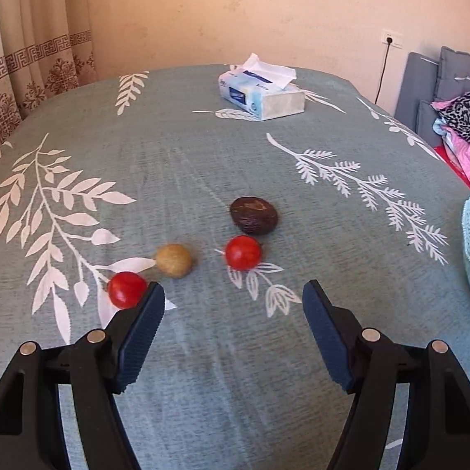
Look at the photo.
A tally swapped the sizes of the two items. Which item, the tissue box at pixel (246, 89) or the tomato at pixel (241, 251), did it record as the small one?
Answer: The tissue box
Would the tissue box at pixel (246, 89) slide through a gap that the tomato at pixel (241, 251) only barely fits through?
Answer: No
